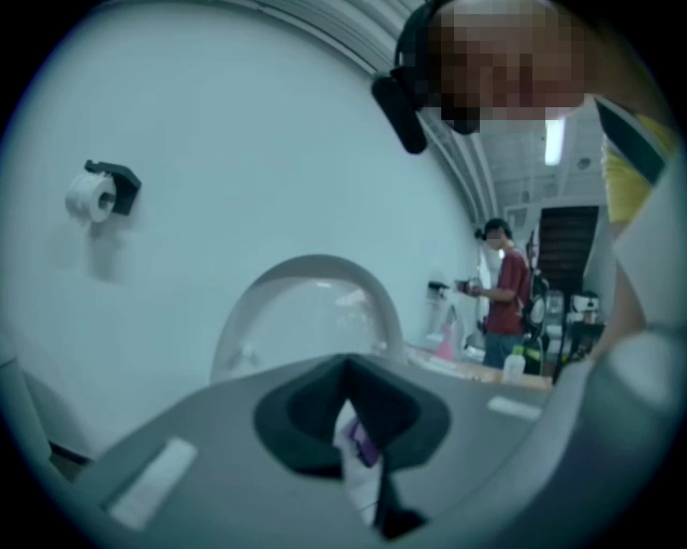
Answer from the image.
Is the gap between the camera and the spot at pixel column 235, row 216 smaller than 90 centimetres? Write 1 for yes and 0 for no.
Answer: 1
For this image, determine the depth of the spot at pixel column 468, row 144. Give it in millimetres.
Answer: 1170 millimetres.
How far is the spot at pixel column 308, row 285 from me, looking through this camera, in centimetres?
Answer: 27.2 centimetres.
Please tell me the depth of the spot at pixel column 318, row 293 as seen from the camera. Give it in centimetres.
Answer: 28.5 centimetres.
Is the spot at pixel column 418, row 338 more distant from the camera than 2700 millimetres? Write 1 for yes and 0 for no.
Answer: 0
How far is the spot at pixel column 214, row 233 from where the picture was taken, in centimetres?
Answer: 36.0 centimetres.
